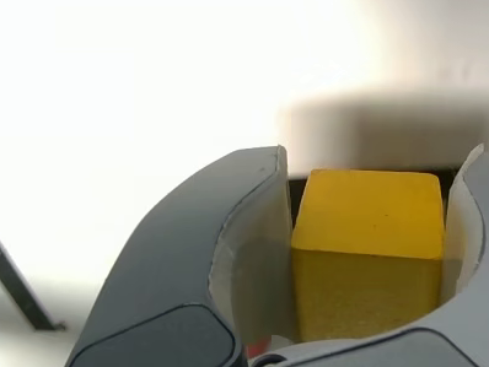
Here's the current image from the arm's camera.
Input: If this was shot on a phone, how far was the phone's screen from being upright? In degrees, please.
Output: 53
